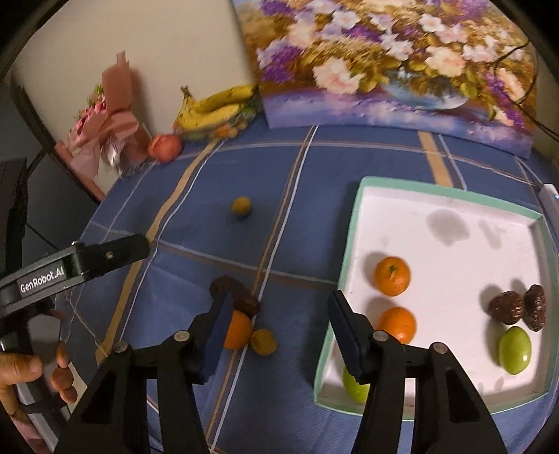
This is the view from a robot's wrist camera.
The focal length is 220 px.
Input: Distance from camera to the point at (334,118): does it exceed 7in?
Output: yep
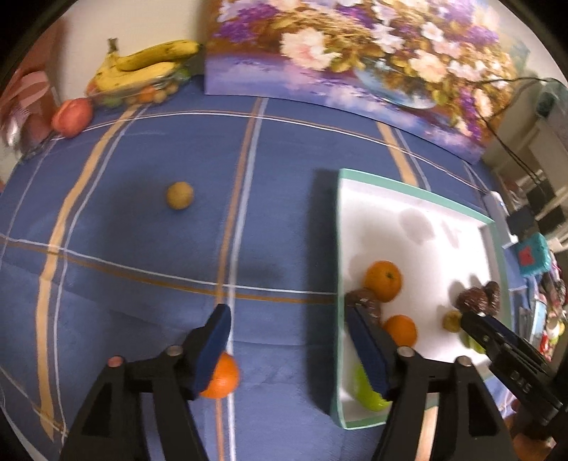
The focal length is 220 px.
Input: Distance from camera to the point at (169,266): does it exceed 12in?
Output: nope
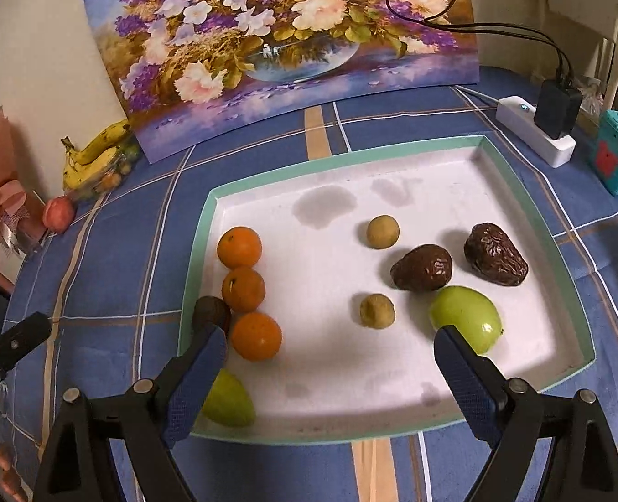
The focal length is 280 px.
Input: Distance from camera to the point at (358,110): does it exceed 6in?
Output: yep
